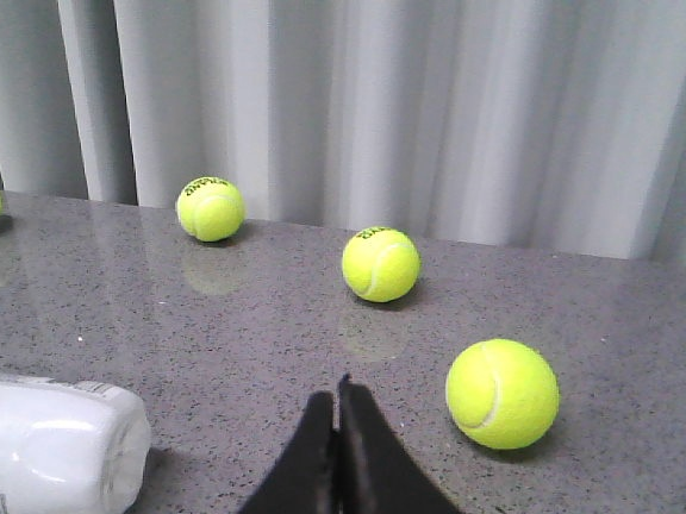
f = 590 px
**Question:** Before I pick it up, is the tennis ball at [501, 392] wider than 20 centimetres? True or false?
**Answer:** False

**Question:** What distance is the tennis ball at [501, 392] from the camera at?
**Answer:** Approximately 344 millimetres

